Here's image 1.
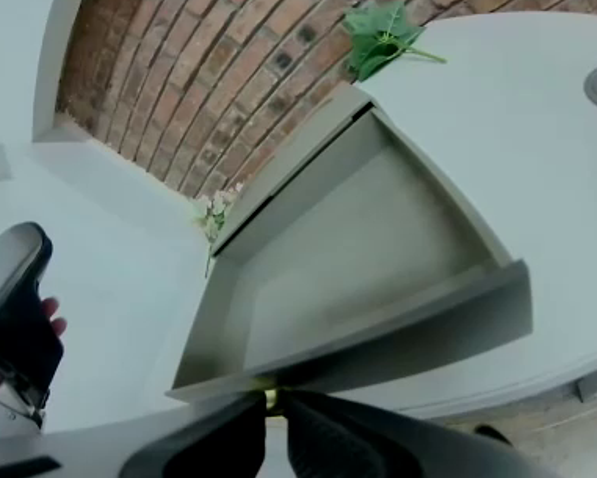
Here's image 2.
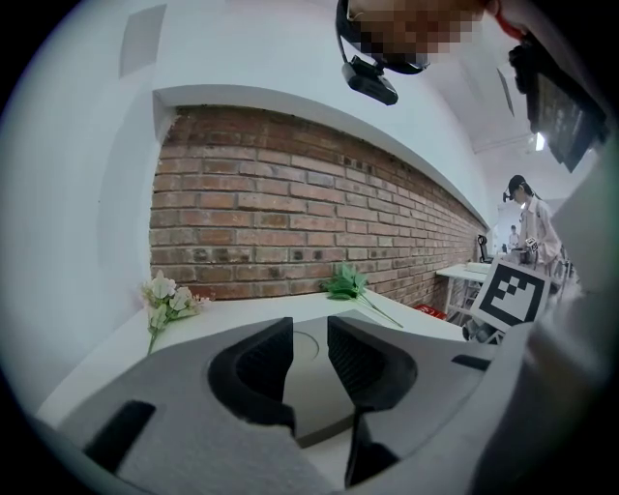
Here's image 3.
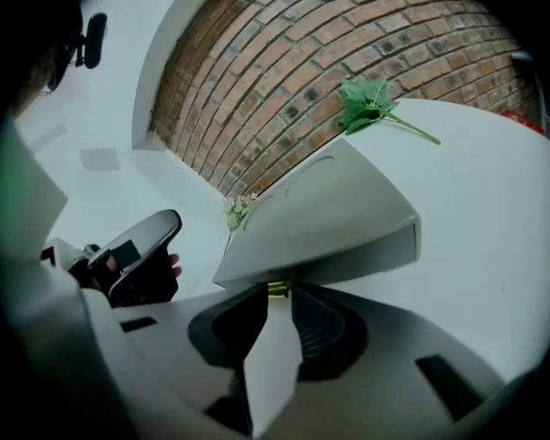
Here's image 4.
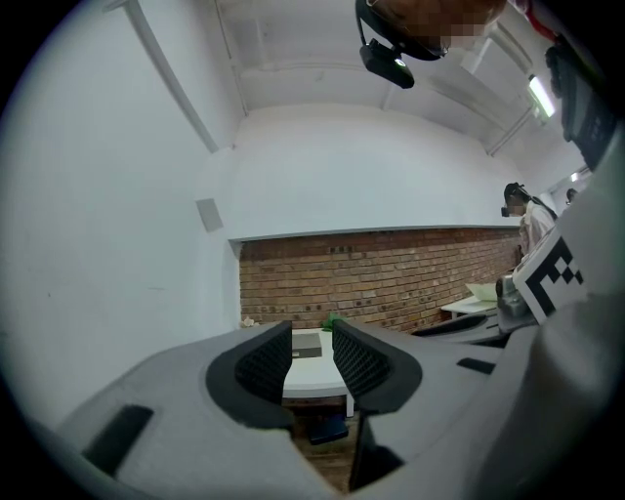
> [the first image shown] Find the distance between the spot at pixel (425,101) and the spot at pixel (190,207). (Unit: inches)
approx. 28.4 inches
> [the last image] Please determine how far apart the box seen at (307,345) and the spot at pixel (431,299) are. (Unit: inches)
approx. 42.6 inches
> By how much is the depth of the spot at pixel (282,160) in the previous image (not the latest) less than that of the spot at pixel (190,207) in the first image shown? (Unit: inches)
11.5 inches
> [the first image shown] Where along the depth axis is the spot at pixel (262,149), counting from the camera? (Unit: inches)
approx. 24.5 inches
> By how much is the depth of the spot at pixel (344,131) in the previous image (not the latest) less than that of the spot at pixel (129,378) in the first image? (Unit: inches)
5.7 inches
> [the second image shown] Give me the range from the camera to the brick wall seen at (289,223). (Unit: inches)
approx. 19.6 inches
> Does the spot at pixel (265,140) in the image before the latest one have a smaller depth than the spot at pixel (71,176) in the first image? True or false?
true
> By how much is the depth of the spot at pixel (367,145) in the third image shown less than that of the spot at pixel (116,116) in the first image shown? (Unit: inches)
14.2 inches
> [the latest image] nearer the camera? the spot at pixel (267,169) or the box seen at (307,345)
the box seen at (307,345)
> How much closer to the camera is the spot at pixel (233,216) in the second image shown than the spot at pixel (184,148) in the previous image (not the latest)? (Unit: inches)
2.7 inches
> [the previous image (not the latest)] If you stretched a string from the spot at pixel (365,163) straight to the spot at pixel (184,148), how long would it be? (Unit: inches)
approx. 28.4 inches
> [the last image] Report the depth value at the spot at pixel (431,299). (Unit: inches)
approx. 39.0 inches
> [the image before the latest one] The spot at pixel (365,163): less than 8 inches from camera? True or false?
true
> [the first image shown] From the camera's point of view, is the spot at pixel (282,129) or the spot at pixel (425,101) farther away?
the spot at pixel (282,129)
